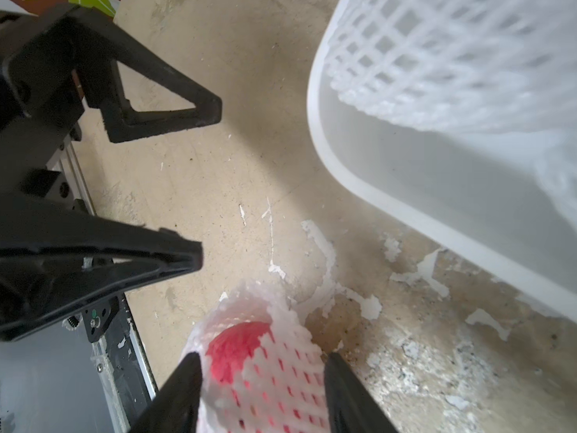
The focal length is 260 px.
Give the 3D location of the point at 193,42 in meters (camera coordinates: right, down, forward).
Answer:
(-0.104, -0.175, 0.275)

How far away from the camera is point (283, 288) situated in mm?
191

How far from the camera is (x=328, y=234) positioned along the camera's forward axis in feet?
0.585

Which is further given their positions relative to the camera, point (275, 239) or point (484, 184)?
point (275, 239)

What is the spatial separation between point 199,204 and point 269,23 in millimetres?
159

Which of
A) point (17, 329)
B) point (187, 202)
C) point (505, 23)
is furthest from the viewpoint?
point (187, 202)

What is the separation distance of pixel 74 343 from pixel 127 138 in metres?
0.353

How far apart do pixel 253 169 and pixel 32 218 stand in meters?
0.161

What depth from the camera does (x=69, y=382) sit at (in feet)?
1.133

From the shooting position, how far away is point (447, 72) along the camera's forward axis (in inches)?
2.98

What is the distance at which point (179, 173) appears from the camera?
266mm

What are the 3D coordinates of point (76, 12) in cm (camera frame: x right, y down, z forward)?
(-10.4, -9.3, 11.8)

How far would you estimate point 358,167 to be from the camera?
10.9 cm

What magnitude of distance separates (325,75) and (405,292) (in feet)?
0.373

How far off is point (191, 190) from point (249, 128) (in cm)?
8.4

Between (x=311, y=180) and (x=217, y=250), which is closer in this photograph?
(x=311, y=180)

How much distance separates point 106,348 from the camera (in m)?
0.303

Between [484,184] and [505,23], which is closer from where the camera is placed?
[505,23]

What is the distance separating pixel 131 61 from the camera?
0.427 feet

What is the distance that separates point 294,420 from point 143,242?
0.086 metres

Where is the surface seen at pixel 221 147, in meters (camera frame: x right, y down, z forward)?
(-0.062, -0.059, 0.237)

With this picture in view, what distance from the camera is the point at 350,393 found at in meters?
0.075

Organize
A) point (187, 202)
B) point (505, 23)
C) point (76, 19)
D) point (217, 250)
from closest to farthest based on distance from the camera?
point (505, 23)
point (76, 19)
point (217, 250)
point (187, 202)
